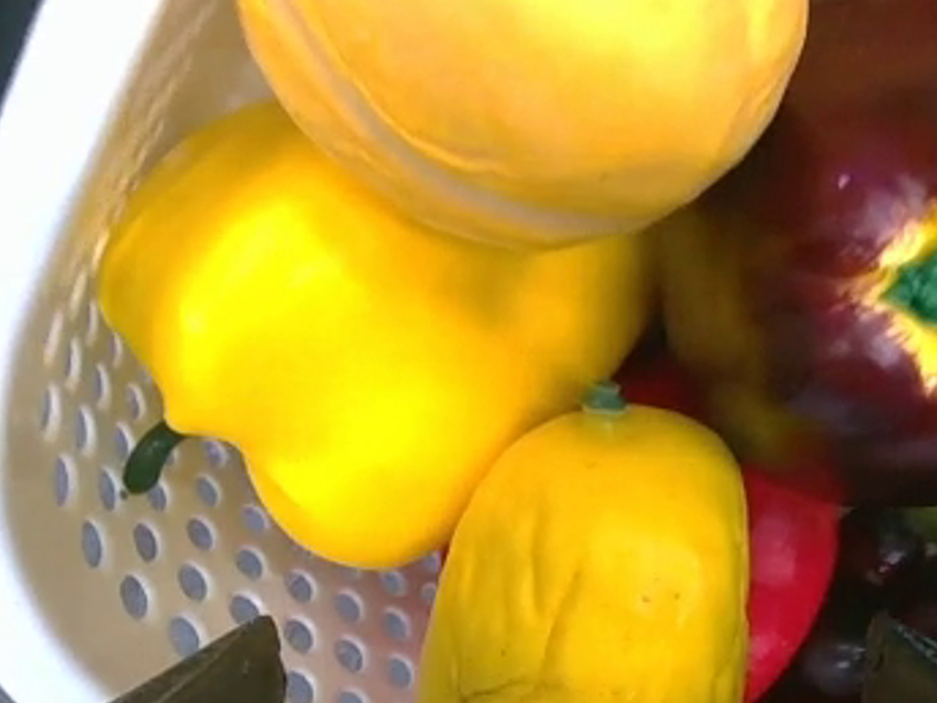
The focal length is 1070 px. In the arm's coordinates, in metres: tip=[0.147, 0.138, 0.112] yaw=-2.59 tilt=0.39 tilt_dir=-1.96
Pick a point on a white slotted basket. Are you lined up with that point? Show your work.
White slotted basket: at (77, 587)
Spot straight below the gripper: (569, 658)
Error right in the picture ≈ -0.064 m
Error up in the picture ≈ 0.007 m
Picture right, in the arm's axes = (cos(yaw), sin(yaw)) = (cos(-2.59), sin(-2.59)) = (-0.852, -0.524)
Picture up, in the arm's axes = (-sin(yaw), cos(yaw)) = (0.524, -0.852)
Move = error right × picture right + error up × picture up = -0.064 × (-0.852, -0.524) + 0.007 × (0.524, -0.852) = (0.058, 0.028) m
Goal = tip + move = (0.147, 0.138) + (0.058, 0.028) = (0.205, 0.166) m
Length of the move = √(0.058² + 0.028²) = 0.064 m
Lined up (within 0.02 m)? 0.064 ≥ 0.02, so no
